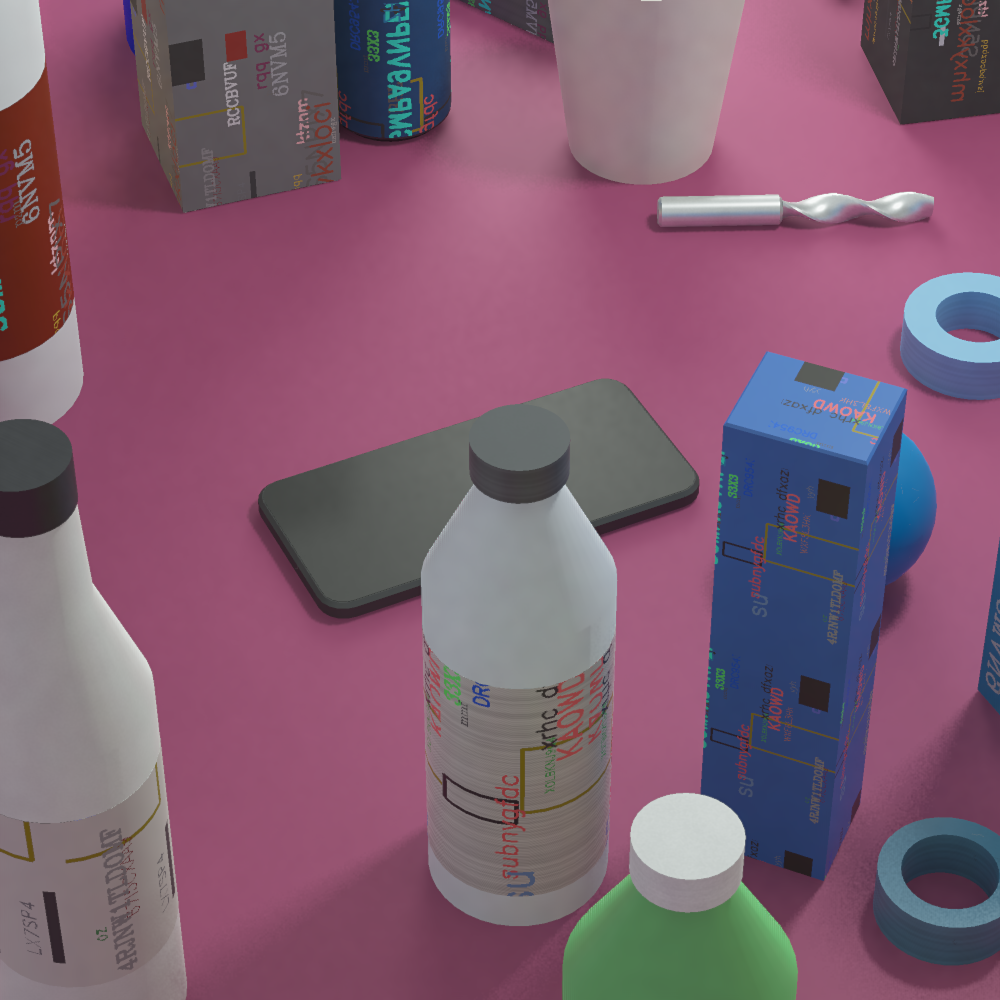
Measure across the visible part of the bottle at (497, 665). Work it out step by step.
Actual size ≈ 5.9 cm
Edge pixels: (423, 665), (614, 665)
Size in the image = 614 − 423 = 191 px
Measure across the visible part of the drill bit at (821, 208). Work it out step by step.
Actual size ≈ 11.6 cm
Edge pixels: (657, 212), (933, 206)
Size in the image = √((933 − 657)² + (212 − 206)²) = 276 px
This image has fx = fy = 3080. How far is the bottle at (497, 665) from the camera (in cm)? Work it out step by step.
Depth = focal length × actual size / size in the image = 3080 × 5.9 / 191 = 95.1 cm
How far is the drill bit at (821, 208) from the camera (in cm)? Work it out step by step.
Depth = focal length × actual size / size in the image = 3080 × 11.6 / 276 = 129.4 cm
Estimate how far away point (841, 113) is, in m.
1.354
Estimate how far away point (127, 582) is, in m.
1.134
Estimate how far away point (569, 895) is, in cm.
101.1
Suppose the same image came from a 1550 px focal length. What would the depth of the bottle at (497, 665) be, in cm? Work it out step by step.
Depth = focal length × actual size / size in the image = 1550 × 5.9 / 191 = 47.9 cm
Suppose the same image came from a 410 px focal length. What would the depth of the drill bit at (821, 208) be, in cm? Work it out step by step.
Depth = focal length × actual size / size in the image = 410 × 11.6 / 276 = 17.2 cm
